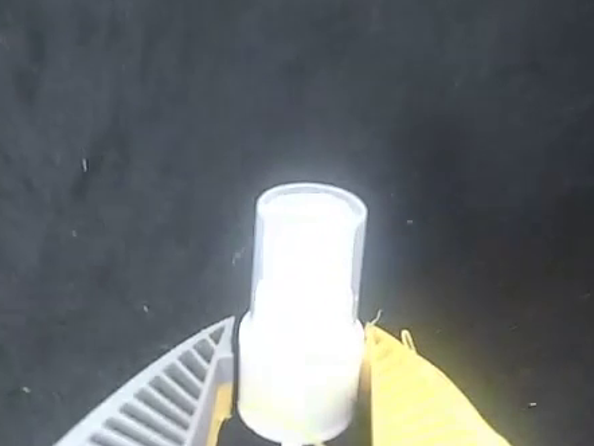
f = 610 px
Depth reading at the point at <55, 118>? (Unit: cm) Format: JSON
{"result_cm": 14.8}

Camera distance of the point at <305, 79>? (Unit: cm) Format: JSON
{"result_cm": 14.3}

What's the camera's distance to the point at <546, 398>? (Unit: cm) Format: JSON
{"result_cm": 17.4}

Report the depth value at the point at <546, 141>. (Unit: cm) Format: JSON
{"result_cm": 14.6}

